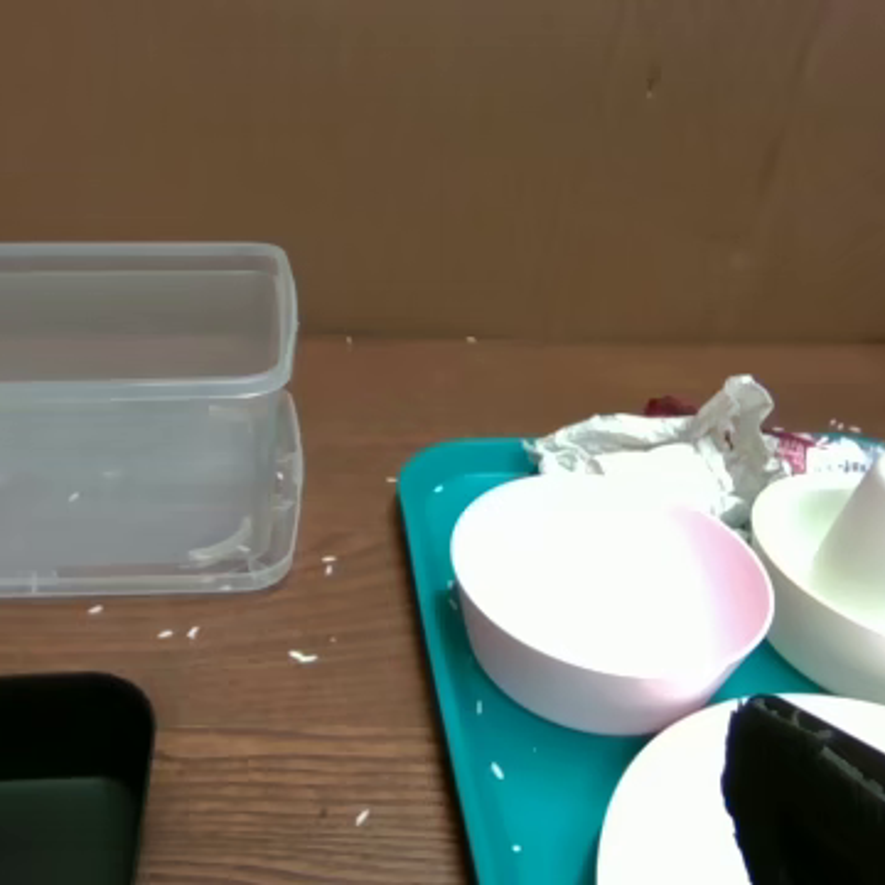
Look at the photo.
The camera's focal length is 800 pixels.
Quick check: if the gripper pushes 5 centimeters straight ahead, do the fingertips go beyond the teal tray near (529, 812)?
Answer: nope
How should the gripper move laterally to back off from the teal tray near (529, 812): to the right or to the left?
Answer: left
